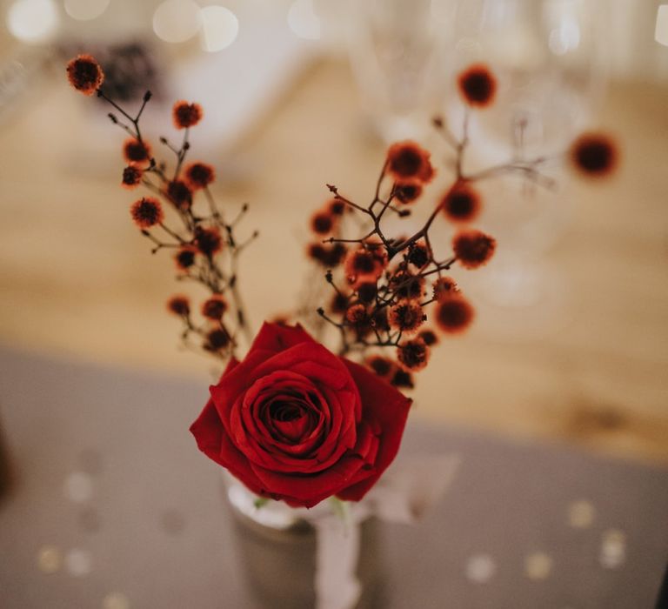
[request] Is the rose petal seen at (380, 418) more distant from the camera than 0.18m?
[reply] Yep
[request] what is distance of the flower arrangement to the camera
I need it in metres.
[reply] Approx. 0.337m
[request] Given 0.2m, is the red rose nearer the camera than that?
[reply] Nope
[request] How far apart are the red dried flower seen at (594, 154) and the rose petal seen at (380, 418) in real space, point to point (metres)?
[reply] Approx. 0.104m
